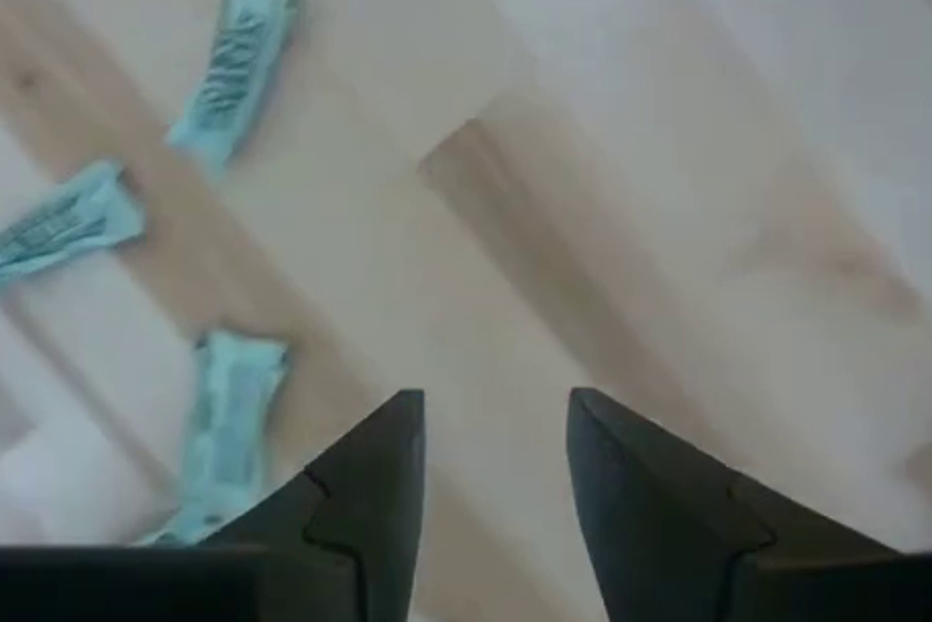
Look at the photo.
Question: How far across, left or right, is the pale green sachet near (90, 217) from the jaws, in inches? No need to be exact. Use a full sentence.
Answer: The left/right displacement of the pale green sachet near (90, 217) relative to the tool tip is 4 in left.

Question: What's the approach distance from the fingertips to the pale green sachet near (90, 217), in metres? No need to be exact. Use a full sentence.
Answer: The forward distance from the fingertips along the gripper's axis to the pale green sachet near (90, 217) is 0.10 m.

